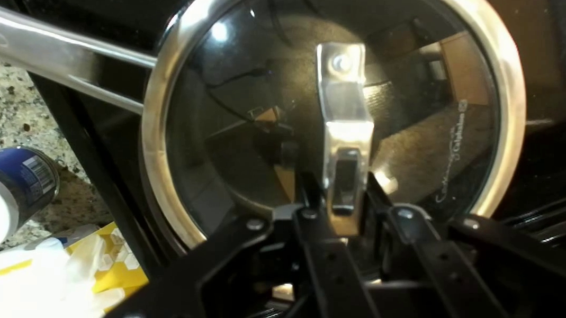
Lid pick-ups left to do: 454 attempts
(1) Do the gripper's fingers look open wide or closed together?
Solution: closed together
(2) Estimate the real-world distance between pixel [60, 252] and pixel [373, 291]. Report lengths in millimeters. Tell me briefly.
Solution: Pixel [373, 291] lies at a distance from pixel [60, 252] of about 312 mm.
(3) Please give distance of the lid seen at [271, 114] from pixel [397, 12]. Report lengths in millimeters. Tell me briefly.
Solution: The lid seen at [271, 114] and pixel [397, 12] are 71 mm apart.
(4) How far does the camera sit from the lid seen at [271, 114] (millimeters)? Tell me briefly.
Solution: The lid seen at [271, 114] has a depth from the camera of 188 mm.
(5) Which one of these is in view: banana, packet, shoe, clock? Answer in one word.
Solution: packet
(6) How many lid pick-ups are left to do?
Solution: 454 attempts
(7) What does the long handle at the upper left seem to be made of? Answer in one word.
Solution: metal
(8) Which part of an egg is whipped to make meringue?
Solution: the egg white
